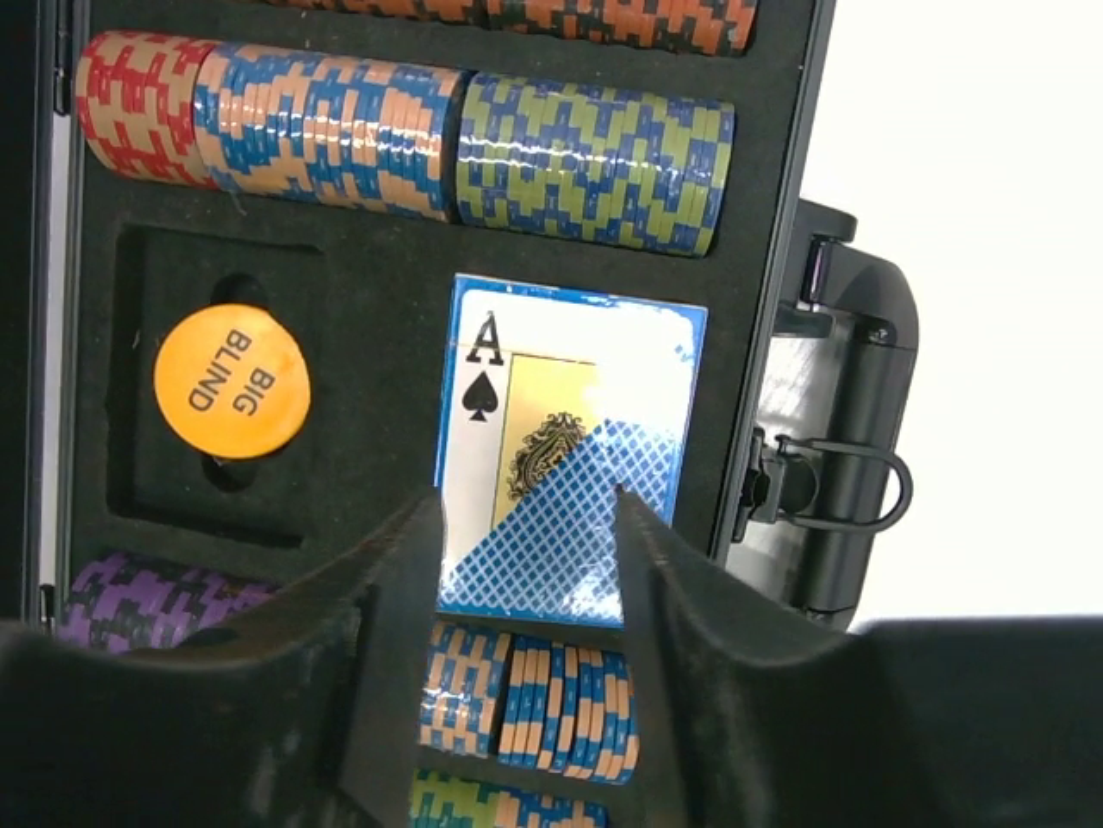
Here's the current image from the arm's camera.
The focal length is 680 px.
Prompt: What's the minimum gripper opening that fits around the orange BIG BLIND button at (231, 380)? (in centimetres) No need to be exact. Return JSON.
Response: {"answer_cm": 5}

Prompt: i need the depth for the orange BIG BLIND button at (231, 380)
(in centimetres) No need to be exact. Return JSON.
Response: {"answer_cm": 21}

